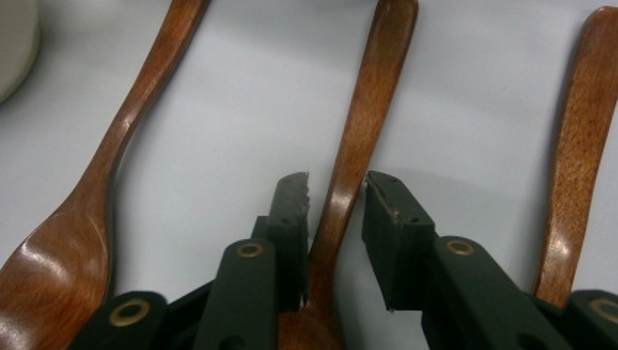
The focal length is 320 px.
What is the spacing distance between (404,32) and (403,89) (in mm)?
21

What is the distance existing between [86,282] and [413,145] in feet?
0.41

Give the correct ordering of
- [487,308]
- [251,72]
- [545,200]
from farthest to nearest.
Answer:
[251,72] > [545,200] > [487,308]

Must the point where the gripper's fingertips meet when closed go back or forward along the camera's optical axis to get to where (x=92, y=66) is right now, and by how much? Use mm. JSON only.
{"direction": "forward", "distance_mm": 22}

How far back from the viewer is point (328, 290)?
0.344ft

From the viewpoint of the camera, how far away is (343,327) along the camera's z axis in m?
0.11

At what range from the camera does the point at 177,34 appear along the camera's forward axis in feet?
0.42

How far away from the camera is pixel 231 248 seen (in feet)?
0.23

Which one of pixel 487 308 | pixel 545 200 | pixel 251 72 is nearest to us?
pixel 487 308

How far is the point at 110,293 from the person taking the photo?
115 millimetres

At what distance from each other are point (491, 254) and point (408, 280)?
5.0 cm

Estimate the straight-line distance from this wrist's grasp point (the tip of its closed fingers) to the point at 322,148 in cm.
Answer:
2.0

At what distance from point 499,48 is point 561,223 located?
0.07 m

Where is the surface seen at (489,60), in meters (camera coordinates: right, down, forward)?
(0.067, -0.043, 0.116)

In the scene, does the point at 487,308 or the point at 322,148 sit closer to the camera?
the point at 487,308

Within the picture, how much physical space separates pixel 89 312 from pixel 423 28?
0.518ft

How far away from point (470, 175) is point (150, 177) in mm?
118

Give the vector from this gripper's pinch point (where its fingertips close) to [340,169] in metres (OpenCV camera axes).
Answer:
(0.002, -0.011, 0.000)

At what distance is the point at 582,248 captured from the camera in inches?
3.95

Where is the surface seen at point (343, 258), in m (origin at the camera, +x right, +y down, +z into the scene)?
(0.012, 0.028, 0.109)

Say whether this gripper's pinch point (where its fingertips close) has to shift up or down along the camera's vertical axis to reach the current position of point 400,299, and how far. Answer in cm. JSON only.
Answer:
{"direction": "down", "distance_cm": 2.0}

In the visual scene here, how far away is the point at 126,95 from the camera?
13.0cm

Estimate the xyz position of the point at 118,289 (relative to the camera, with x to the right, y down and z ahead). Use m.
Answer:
(-0.070, 0.042, 0.116)

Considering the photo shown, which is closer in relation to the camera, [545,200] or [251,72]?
[545,200]

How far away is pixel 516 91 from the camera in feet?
0.37

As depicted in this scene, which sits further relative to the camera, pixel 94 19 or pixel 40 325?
pixel 94 19

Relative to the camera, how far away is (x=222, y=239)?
0.12 m
